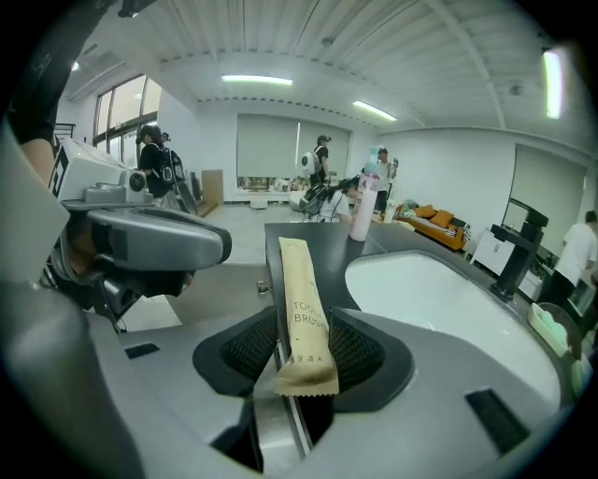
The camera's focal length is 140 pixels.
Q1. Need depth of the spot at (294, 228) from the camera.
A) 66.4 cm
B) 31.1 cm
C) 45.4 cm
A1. B

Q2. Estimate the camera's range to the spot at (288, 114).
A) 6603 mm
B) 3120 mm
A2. B

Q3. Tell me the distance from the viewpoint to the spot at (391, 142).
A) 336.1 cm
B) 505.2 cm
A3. A

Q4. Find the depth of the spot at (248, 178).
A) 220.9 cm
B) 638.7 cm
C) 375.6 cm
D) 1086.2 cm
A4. C

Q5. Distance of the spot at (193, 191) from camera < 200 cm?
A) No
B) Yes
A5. A

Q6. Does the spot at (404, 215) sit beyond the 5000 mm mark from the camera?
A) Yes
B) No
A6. B

